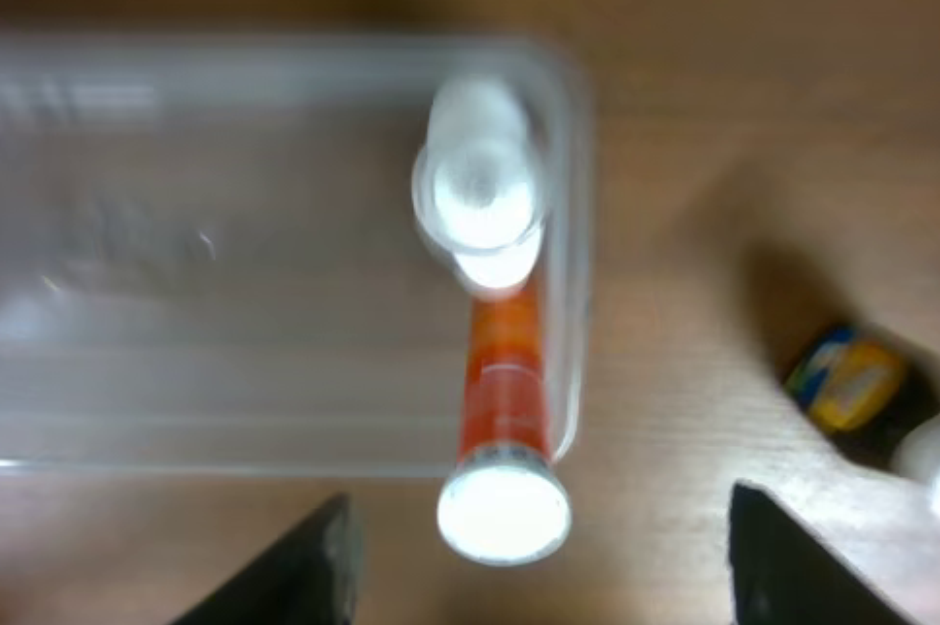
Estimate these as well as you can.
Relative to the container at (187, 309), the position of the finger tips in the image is lower.
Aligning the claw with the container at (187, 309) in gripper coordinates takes 158 mm left and 57 mm down.
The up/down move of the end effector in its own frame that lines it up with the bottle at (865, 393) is 62 mm down.
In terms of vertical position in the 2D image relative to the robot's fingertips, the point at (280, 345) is further up.
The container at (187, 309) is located 255 mm from the end effector's fingertips.
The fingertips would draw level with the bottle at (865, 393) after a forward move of 133 mm.
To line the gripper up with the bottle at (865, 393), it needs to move 131 mm right.
